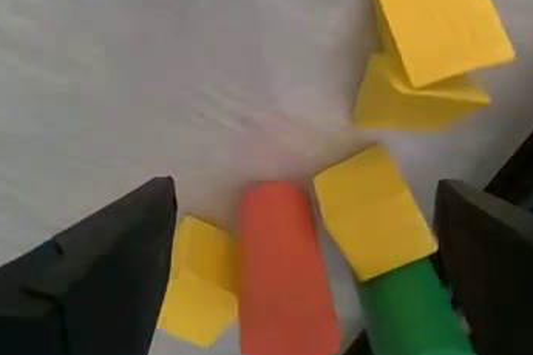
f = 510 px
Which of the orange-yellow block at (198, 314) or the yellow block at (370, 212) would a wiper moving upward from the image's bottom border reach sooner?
the orange-yellow block
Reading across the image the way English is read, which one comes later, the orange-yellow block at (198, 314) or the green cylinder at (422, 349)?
the green cylinder
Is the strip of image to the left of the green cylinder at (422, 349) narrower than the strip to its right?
no
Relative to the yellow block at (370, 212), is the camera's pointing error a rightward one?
no
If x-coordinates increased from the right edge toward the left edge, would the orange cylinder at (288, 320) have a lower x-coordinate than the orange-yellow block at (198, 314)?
yes
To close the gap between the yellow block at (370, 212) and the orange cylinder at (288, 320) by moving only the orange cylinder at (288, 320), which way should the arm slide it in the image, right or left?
right
